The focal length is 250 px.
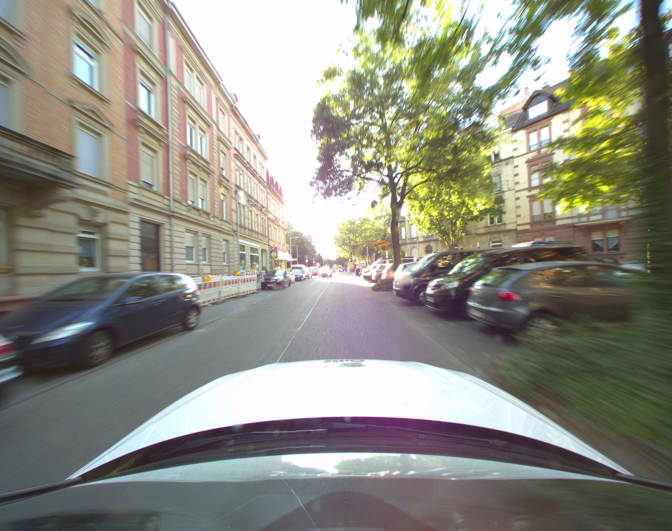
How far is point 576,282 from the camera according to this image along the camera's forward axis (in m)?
4.42

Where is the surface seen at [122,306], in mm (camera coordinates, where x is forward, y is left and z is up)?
(4864, 4226, -808)

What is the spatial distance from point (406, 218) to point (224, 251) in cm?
2891

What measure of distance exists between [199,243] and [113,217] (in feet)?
20.5

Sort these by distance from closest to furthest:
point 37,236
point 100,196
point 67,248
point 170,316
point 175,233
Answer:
1. point 170,316
2. point 37,236
3. point 67,248
4. point 100,196
5. point 175,233

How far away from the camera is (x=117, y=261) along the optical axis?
1073 centimetres

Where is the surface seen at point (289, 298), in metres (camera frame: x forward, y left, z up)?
(12.55, 2.55, -1.72)

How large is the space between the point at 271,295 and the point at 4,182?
1015 cm

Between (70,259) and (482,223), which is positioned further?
(482,223)

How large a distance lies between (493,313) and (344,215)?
2135 inches

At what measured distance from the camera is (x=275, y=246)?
119 ft

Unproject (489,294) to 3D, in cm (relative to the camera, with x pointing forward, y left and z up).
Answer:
(479, -284, -57)

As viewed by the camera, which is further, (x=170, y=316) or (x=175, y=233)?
(x=175, y=233)

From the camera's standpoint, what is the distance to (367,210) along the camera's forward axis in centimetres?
1966

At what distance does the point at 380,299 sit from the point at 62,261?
11709mm

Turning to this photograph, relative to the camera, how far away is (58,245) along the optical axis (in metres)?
8.46

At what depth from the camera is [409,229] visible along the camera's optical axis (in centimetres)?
4028

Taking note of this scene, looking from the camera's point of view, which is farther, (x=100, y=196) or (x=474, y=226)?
(x=474, y=226)

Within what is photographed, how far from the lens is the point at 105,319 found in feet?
14.6

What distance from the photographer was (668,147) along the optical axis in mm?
2636

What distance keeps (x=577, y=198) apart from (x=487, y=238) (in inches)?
828

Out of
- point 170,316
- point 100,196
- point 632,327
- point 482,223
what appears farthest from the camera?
point 482,223

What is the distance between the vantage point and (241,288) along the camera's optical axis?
1404 centimetres
